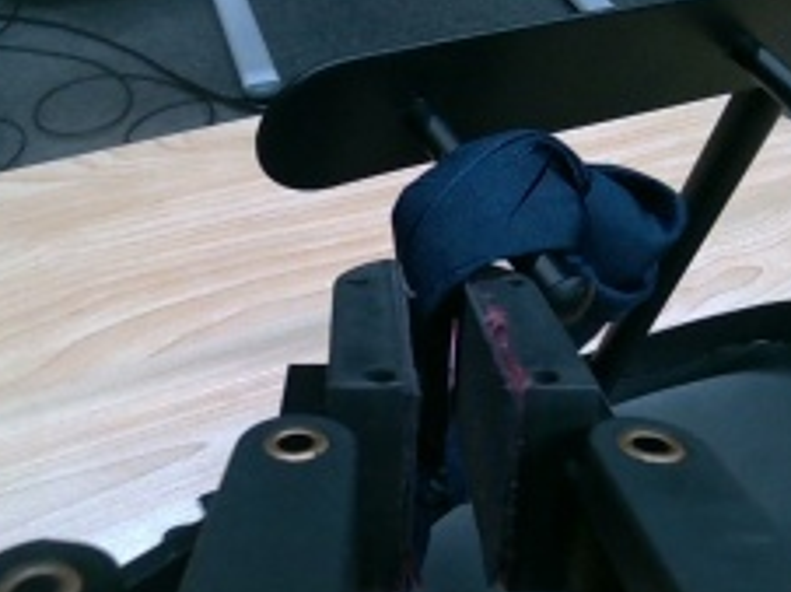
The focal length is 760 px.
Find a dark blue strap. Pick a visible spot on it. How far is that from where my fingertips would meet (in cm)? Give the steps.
Where the fingertips would meet: at (418, 334), depth ≈ 11.4 cm
Dark blue strap: at (509, 201), depth ≈ 9.6 cm
Ahead = object depth - fingertip depth = 9.6 - 11.4 = -1.8 cm
Right of the fingertips ≈ 1.0 cm
Down from the fingertips ≈ -1.8 cm
Straight-line distance = √(ahead² + right² + down²) = √((-1.8)² + 1.0² + (-1.8)²) = 2.7 cm
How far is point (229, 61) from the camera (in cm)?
143.1
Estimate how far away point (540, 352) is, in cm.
8.0
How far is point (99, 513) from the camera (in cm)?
26.8
